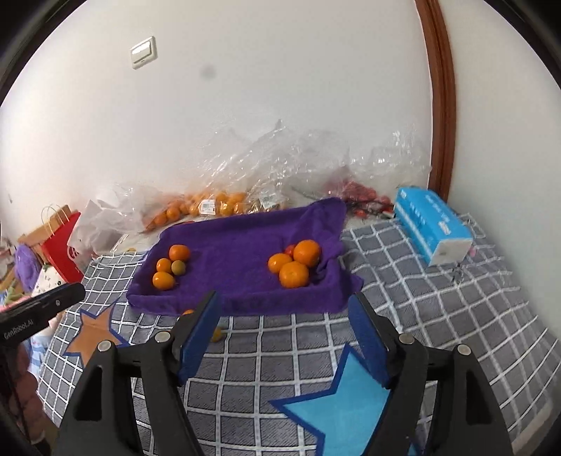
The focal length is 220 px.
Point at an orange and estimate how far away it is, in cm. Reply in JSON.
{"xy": [295, 274], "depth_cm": 28.5}
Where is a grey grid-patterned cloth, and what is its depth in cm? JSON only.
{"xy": [267, 358], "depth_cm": 22.2}
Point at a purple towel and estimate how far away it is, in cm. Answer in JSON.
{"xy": [232, 249], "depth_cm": 39.7}
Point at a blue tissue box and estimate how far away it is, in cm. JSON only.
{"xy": [441, 238], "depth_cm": 25.3}
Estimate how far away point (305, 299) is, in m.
0.26
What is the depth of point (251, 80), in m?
0.42
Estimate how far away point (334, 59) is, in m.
0.38
